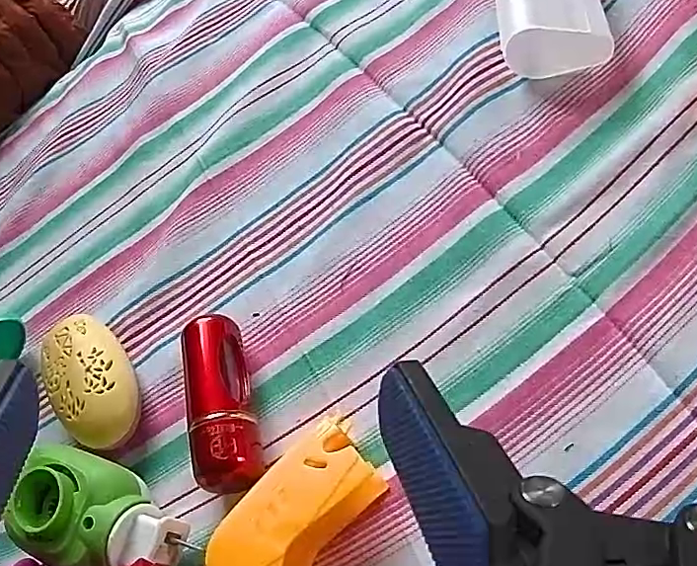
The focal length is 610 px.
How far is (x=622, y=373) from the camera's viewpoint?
192mm

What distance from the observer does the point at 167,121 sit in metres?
0.34

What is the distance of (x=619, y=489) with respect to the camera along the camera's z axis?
17.5cm

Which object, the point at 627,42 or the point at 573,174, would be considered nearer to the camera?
the point at 573,174

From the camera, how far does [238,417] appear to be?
21.5 cm

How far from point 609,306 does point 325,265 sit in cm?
11.9

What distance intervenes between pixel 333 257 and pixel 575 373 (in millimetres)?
114

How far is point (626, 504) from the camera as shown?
0.561ft

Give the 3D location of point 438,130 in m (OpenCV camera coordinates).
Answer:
(0.043, -0.068, 0.270)

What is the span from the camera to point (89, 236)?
324 mm

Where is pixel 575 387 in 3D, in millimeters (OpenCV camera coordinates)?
(79, 37, 197)

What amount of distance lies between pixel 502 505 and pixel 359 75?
266 millimetres

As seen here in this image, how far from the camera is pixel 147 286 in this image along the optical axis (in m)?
0.29

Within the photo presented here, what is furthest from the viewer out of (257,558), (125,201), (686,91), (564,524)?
(125,201)

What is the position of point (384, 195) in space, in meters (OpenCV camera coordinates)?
(0.016, -0.038, 0.267)

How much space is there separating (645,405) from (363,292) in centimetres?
12.0

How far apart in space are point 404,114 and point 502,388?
142 millimetres

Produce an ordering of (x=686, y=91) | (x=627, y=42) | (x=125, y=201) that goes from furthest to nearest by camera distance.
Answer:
(x=125, y=201) > (x=627, y=42) > (x=686, y=91)

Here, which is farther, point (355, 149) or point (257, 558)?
point (355, 149)

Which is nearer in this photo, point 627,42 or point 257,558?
point 257,558

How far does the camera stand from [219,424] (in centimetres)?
21.1

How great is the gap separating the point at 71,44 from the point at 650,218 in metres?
0.45

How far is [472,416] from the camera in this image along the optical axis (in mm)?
206
